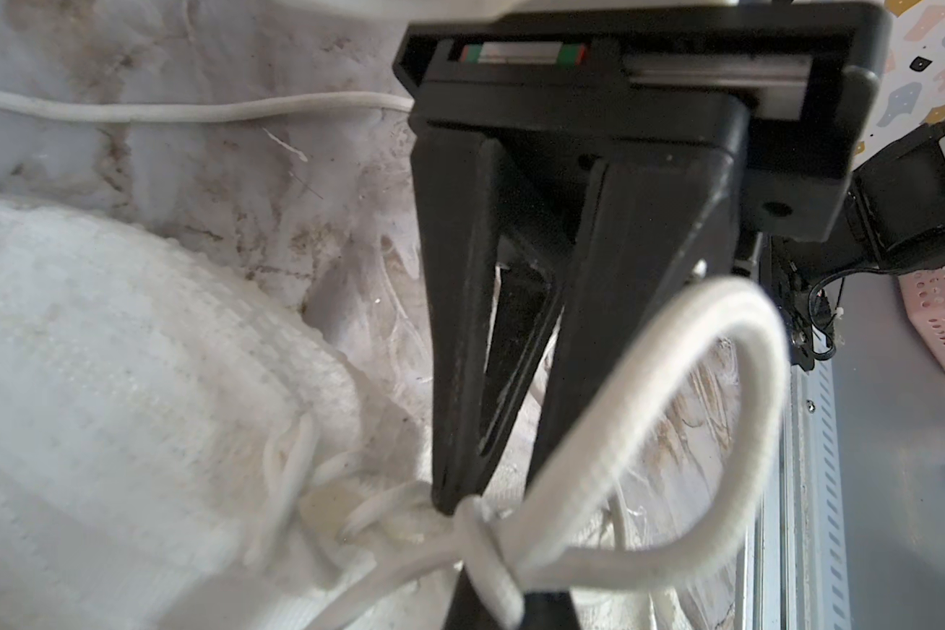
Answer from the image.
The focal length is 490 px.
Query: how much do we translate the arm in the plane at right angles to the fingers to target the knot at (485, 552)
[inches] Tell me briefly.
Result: Shift 0.2 inches left and 0.7 inches up.
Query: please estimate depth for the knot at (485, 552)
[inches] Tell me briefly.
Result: I'd estimate 3.0 inches.
